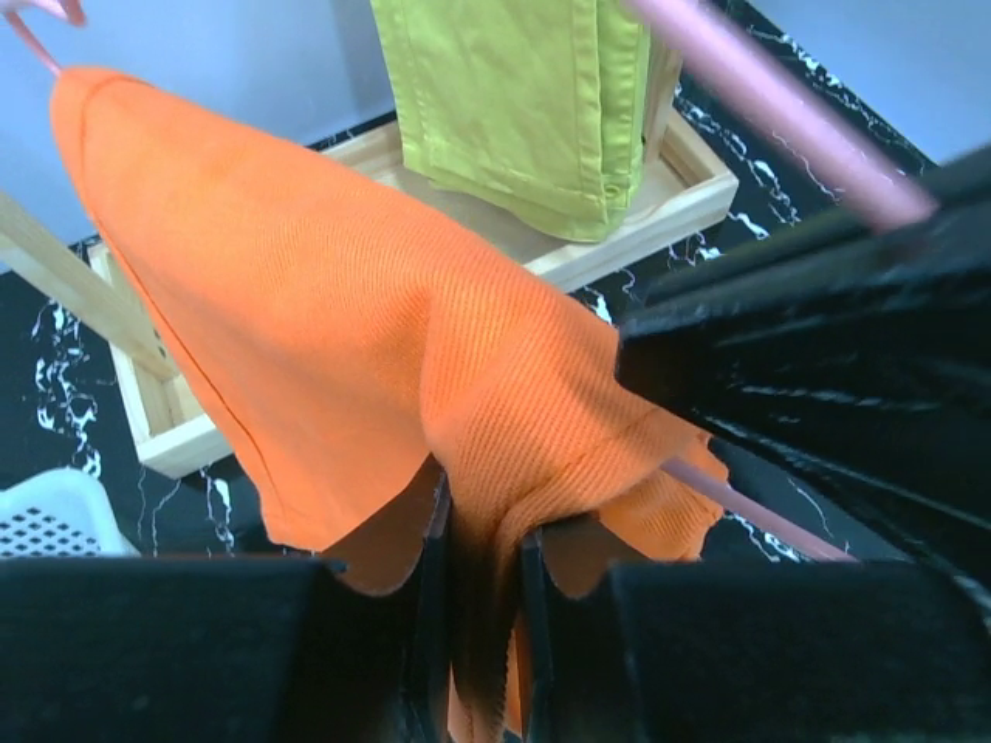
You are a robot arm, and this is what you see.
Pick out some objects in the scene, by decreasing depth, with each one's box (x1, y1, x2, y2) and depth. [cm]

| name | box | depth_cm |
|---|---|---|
| wooden rack | [0, 45, 737, 478] | 55.0 |
| white plastic basket | [0, 469, 138, 559] | 42.9 |
| green folded cloth | [372, 0, 649, 241] | 40.0 |

